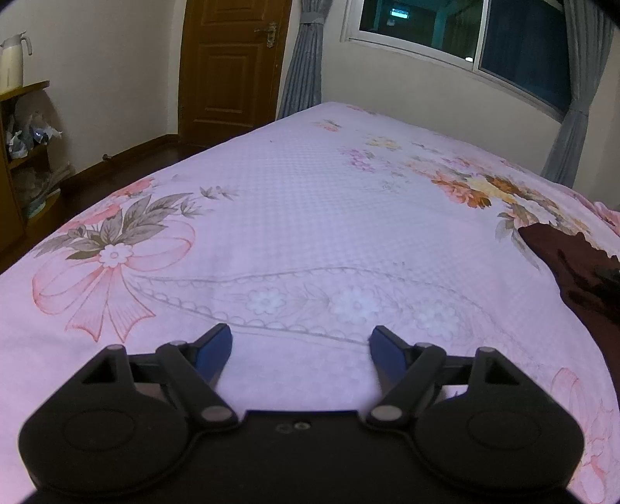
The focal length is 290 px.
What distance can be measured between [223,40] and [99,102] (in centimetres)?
94.8

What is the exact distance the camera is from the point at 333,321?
0.16 m

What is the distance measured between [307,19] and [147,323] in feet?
6.09

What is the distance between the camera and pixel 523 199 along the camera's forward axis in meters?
0.47

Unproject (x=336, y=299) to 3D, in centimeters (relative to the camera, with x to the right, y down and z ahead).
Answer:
(2.0, 2.1, 17.2)

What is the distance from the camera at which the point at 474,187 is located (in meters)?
0.43

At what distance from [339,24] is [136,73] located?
139.8cm

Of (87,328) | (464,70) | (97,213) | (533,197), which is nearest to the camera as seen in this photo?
(87,328)

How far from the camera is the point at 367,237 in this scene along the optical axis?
0.24 metres

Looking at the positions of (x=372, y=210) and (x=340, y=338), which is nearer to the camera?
(x=340, y=338)

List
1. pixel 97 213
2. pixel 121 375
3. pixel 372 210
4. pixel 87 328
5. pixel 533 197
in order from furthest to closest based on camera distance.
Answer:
pixel 533 197 > pixel 372 210 > pixel 97 213 > pixel 87 328 > pixel 121 375

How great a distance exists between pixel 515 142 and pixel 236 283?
208.8cm

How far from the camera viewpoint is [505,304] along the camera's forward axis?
0.631 feet

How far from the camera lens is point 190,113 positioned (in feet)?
6.20

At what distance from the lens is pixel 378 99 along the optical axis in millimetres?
1570

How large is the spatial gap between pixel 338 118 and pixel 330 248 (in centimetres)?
63.3

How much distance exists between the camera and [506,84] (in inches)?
49.01

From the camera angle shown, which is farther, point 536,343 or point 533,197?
point 533,197

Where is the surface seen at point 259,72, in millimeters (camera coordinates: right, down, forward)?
(-301, -1287, 1614)

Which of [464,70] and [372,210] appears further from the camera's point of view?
[464,70]

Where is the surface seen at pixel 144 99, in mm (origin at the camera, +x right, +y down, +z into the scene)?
(-1165, -1202, 1613)

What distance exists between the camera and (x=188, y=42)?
5.077 ft

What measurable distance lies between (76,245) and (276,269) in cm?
14.9
